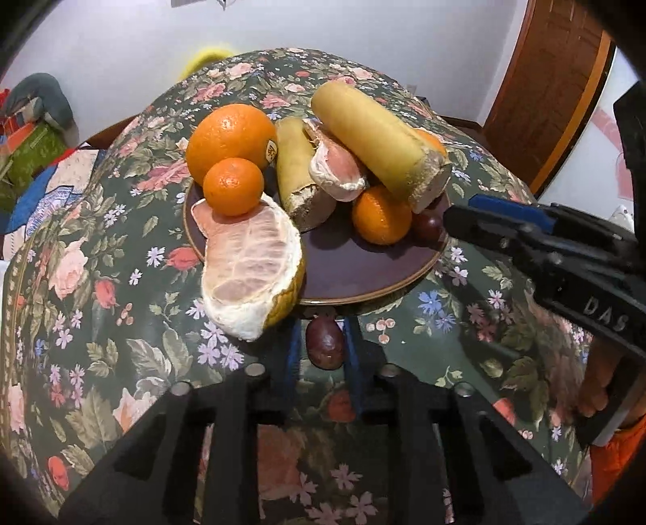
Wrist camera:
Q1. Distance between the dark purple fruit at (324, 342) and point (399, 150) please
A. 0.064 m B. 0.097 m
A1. B

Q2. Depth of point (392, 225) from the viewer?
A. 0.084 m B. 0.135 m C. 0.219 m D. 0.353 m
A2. B

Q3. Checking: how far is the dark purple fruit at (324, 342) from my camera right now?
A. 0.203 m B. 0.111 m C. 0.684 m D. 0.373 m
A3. B

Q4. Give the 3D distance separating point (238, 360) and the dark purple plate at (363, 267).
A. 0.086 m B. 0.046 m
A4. A

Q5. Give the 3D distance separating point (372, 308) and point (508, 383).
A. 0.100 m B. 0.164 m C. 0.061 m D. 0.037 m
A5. A

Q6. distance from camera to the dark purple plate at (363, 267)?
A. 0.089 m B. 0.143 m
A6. B

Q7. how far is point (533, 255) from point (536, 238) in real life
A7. 0.008 m

